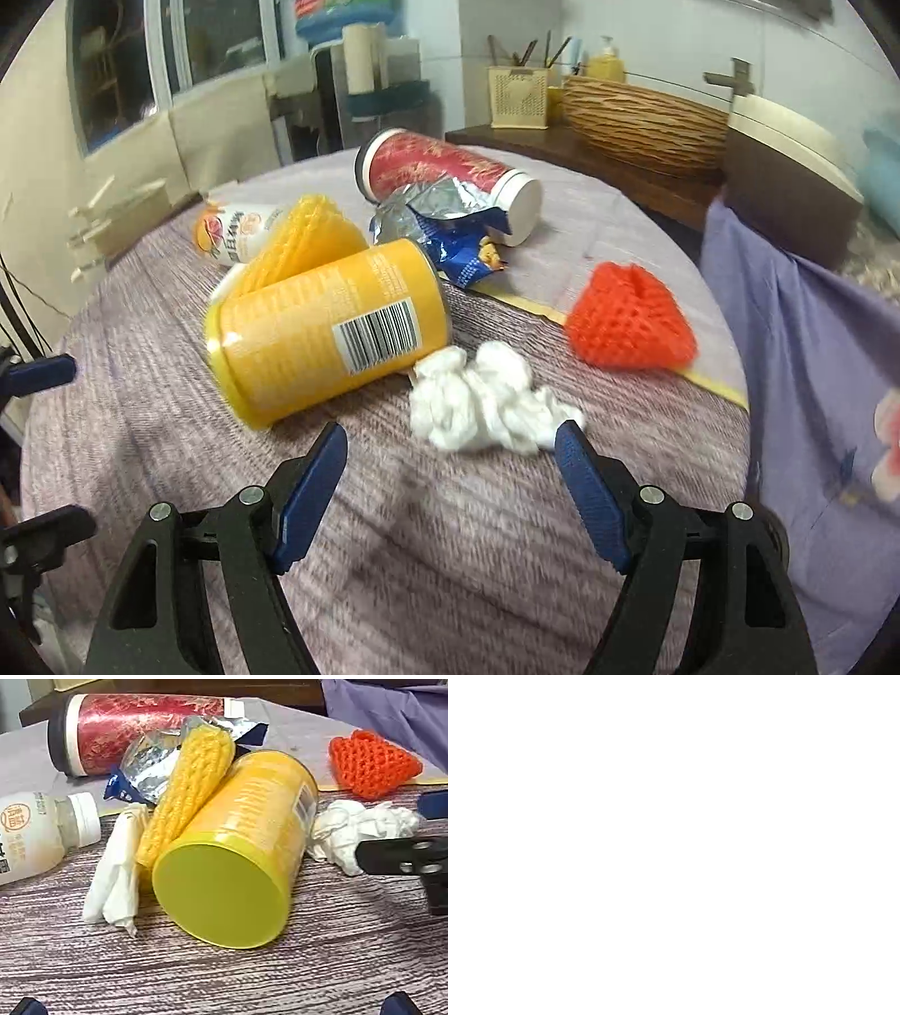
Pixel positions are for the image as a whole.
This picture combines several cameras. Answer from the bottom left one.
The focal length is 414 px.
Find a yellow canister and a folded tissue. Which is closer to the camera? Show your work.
Yellow canister: at (232, 853), depth: about 18.1 cm
Folded tissue: at (118, 873), depth: about 20.6 cm
Compare the depths: 18.1 < 20.6
Closer to the camera: yellow canister
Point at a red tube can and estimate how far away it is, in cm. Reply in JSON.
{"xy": [139, 729], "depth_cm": 34.2}
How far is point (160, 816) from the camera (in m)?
0.209
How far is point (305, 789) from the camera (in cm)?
24.3
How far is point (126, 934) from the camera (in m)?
0.234
